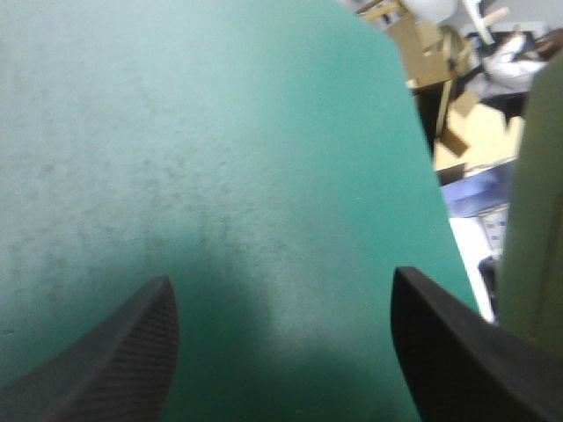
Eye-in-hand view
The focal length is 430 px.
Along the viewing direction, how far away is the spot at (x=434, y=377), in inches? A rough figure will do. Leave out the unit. 4
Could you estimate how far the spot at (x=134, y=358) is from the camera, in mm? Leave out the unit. 89
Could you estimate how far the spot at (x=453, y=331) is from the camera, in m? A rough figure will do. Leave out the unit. 0.08
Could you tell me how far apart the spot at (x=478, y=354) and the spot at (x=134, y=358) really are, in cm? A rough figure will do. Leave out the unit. 7
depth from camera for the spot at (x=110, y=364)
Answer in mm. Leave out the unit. 78
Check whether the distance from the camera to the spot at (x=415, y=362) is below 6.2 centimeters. no
